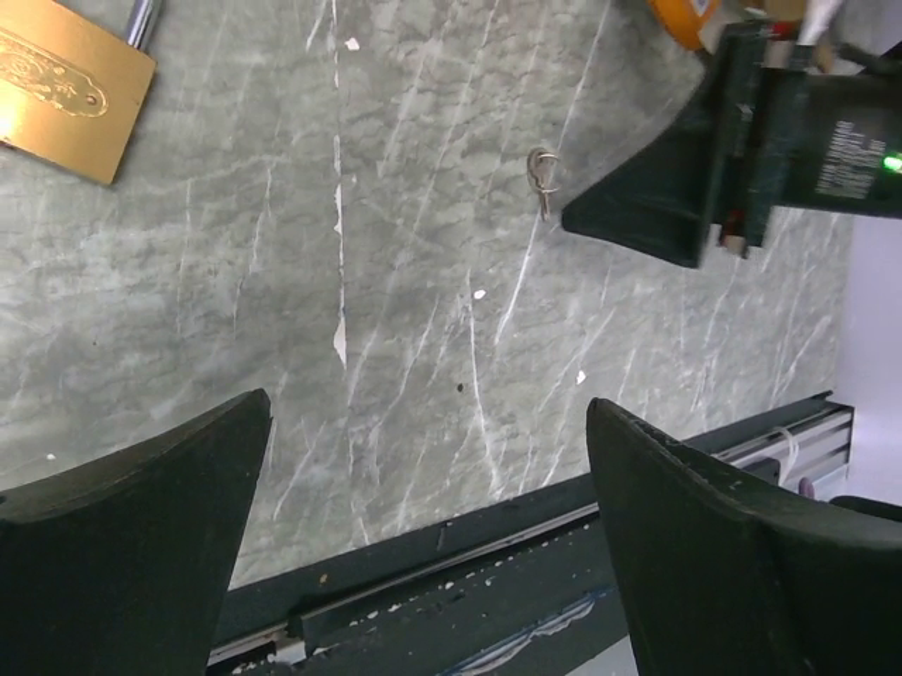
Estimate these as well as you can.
Is the padlock less than 0.3 m from the gripper's fingertips?
Answer: yes
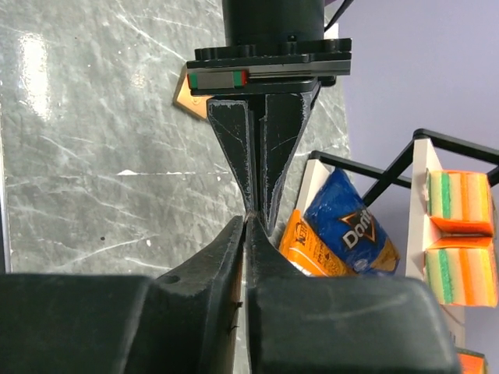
Is the orange snack bag seen at x=302, y=247 less than 0.8 m from the gripper's fingertips?
Answer: yes
